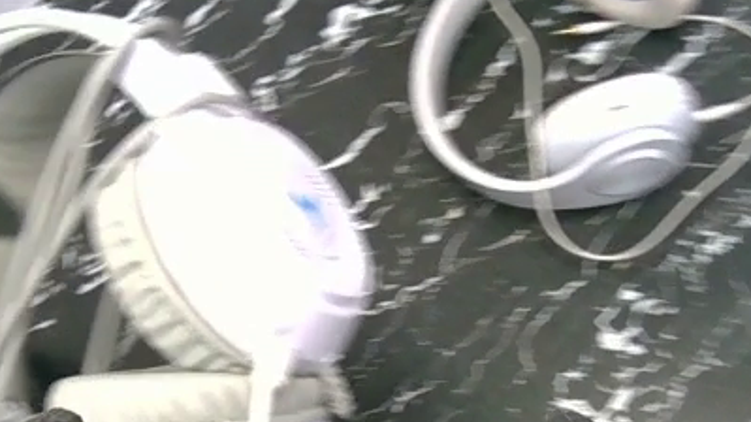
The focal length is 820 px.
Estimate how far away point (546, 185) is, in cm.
47.7
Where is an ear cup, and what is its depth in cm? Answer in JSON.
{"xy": [159, 311], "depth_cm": 26.0}
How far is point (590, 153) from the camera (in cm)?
46.1
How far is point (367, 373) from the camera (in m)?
0.529
